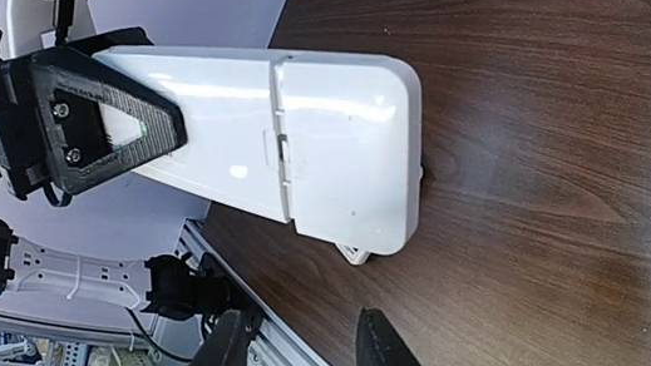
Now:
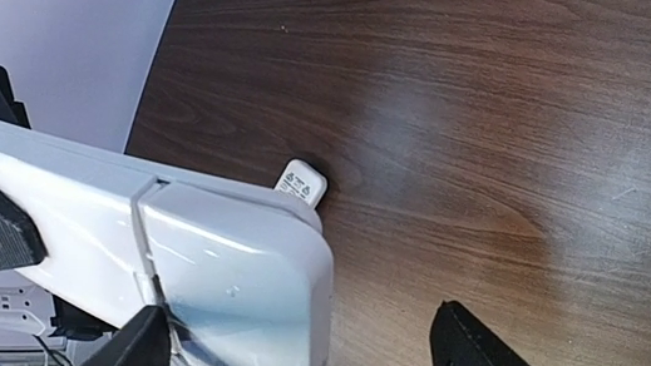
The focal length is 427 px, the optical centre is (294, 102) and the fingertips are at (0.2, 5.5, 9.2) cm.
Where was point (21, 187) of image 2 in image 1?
[172, 82]
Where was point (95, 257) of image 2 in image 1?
[231, 130]
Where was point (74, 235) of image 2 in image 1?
[214, 114]
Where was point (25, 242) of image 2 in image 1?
[171, 125]
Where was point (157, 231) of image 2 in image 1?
[288, 84]
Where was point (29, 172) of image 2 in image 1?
[182, 61]
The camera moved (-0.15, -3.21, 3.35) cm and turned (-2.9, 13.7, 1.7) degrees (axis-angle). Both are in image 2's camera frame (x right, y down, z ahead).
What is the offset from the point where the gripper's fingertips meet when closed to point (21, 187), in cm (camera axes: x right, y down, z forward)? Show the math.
Same point in image 1: (172, 82)
Lens distortion: too large to triangulate
Depth by eye ≈ 9.5 cm
Right of the camera ≈ -7.2 cm
Down from the camera ≈ 2.2 cm
From the fingertips = (right, down, depth) − fingertips = (-7.2, 2.2, 9.5) − (0.2, 5.5, 9.2) = (-7.4, -3.3, 0.3) cm
Between the fingers? no
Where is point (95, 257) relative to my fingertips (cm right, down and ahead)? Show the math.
Same point in image 1: (231, 130)
Lens distortion: too large to triangulate
Depth by eye ≈ 9.1 cm
Right of the camera ≈ -4.8 cm
Down from the camera ≈ 3.8 cm
From the fingertips = (right, down, depth) − fingertips = (-4.8, 3.8, 9.1) − (0.2, 5.5, 9.2) = (-5.0, -1.7, -0.1) cm
Between the fingers? maybe
